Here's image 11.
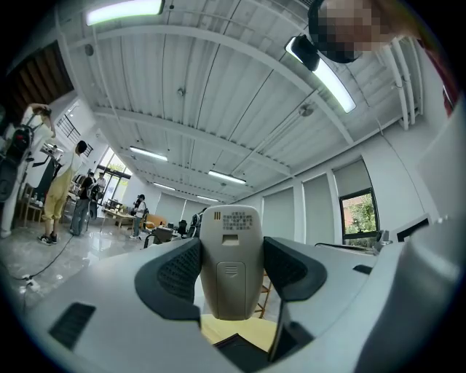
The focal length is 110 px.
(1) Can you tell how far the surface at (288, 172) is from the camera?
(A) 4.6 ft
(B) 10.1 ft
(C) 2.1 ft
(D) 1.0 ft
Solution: (B) 10.1 ft
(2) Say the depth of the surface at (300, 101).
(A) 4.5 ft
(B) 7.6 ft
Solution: (A) 4.5 ft
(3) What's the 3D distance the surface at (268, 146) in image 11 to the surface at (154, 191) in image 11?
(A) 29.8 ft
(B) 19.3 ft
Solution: (B) 19.3 ft
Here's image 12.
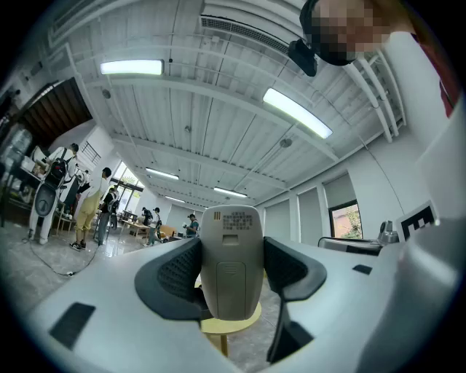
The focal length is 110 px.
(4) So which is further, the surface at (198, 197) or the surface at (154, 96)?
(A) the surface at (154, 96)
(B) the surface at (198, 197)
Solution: (B) the surface at (198, 197)
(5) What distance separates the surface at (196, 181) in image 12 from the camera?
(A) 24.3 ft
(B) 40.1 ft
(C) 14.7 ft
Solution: (C) 14.7 ft
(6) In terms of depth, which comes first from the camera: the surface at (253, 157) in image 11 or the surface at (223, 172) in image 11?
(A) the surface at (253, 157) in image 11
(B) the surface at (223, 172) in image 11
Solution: (A) the surface at (253, 157) in image 11
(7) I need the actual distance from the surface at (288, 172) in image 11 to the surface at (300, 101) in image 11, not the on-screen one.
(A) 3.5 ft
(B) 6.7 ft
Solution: (B) 6.7 ft
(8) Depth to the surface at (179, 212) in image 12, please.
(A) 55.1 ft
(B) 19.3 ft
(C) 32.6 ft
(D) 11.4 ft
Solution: (B) 19.3 ft
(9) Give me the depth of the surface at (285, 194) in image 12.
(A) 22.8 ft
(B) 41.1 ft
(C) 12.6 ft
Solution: (C) 12.6 ft
